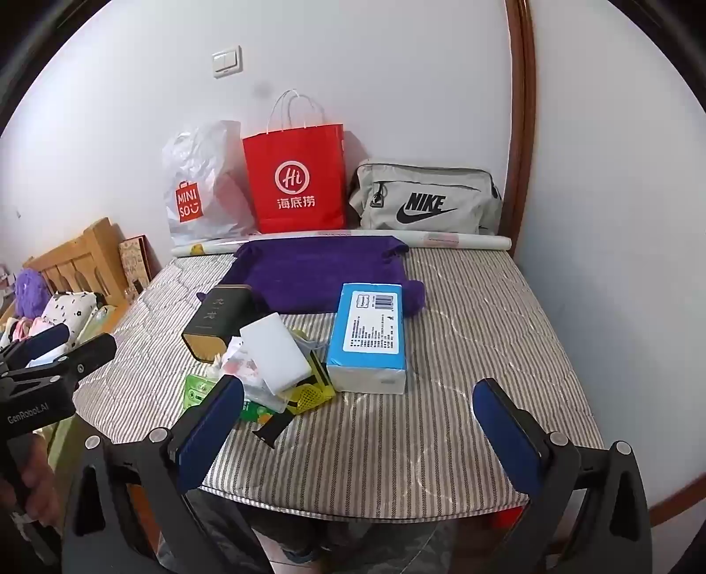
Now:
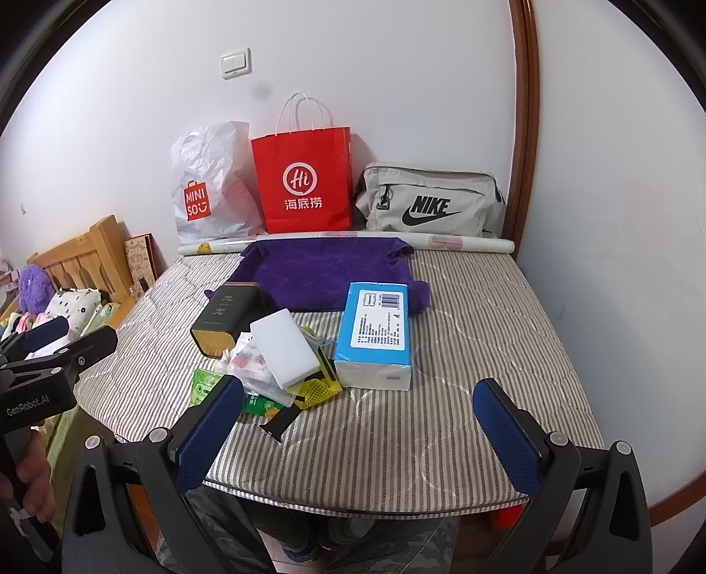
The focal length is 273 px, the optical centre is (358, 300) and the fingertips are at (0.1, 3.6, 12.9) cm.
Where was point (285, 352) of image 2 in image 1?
[276, 357]
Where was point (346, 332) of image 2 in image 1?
[338, 335]
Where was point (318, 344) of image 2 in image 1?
[311, 347]
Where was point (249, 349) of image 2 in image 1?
[240, 354]
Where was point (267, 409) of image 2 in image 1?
[259, 415]
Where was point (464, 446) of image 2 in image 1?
[461, 451]
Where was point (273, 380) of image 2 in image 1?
[265, 386]
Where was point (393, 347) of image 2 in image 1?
[387, 351]
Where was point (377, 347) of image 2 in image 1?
[371, 351]
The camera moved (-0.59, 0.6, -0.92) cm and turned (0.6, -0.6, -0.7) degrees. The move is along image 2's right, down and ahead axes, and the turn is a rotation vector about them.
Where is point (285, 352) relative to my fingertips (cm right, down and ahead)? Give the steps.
Same point in image 1: (276, 357)
Lens distortion: small
Without the rotation = (276, 357) rotated by (-0.6, 0.6, 0.7) degrees = (278, 359)
Parallax in x = 278 - 285 = -7 px, too small to triangulate
Depth by eye ~ 29.0 cm
Right of the camera ~ -8.1 cm
Down from the camera ~ 5.8 cm
From the fingertips = (right, down, depth) - fingertips = (-8.1, 5.8, 29.0) - (0.1, 3.6, 12.9) = (-8.2, 2.2, 16.1) cm
Between the fingers? no
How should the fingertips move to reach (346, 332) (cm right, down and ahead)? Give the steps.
Same point in image 1: (338, 335)
Lens distortion: small
Without the rotation = (338, 335) rotated by (-0.6, 0.6, 0.7) degrees = (340, 338)
Parallax in x = 340 - 346 = -6 px, too small to triangulate
Depth by eye ~ 33.5 cm
Right of the camera = (x - centre x) * depth / focal length = (346 - 358) * 33.5 / 273 = -1.5 cm
Down from the camera = (y - centre y) * depth / focal length = (332 - 300) * 33.5 / 273 = 3.9 cm
From the fingertips = (right, down, depth) - fingertips = (-1.5, 3.9, 33.5) - (0.1, 3.6, 12.9) = (-1.6, 0.3, 20.6) cm
Between the fingers? no
